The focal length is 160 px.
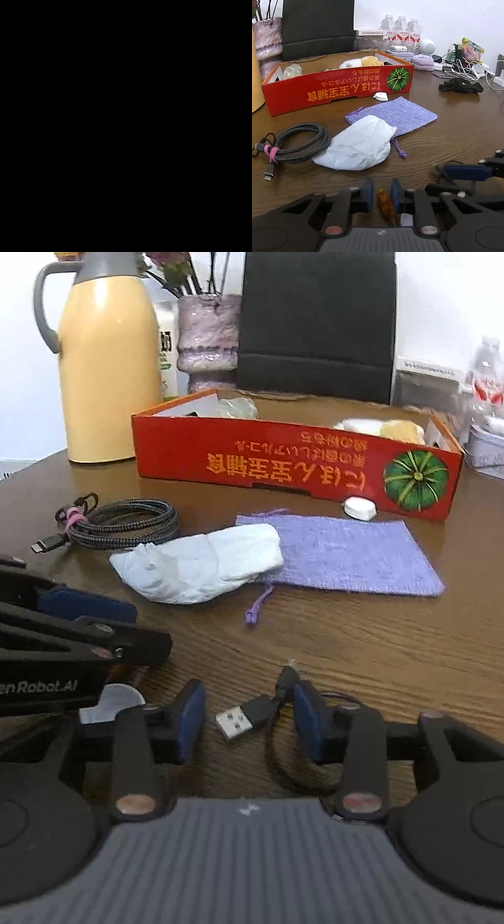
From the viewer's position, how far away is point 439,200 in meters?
0.083

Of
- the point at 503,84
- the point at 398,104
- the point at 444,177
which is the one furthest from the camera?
the point at 503,84

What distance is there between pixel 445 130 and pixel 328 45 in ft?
1.519

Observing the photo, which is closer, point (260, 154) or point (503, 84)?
point (260, 154)

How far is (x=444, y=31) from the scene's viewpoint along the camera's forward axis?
68.0 centimetres

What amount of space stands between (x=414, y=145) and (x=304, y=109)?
21.9 centimetres

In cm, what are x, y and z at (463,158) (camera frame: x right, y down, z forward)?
(11.9, 4.3, 20.1)

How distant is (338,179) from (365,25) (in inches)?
24.89

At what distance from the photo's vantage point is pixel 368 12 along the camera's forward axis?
54.9 cm

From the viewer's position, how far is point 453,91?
1.375 ft

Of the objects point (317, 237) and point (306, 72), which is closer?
point (317, 237)

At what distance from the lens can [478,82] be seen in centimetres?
58.2

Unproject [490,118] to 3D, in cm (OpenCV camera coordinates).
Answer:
(26.0, -2.5, 31.2)

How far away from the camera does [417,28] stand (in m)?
0.620

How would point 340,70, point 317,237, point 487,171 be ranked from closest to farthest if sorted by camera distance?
point 317,237 < point 487,171 < point 340,70

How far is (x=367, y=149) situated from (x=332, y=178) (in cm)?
5.1

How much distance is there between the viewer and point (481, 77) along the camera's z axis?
0.676 meters

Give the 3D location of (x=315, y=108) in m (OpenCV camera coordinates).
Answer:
(-0.121, -0.035, 0.298)

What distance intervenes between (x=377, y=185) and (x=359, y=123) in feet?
0.322

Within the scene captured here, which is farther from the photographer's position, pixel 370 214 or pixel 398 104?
pixel 398 104

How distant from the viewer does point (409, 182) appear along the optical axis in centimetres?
16.8

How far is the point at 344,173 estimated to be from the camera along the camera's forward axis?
0.573ft

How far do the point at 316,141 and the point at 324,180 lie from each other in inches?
2.09
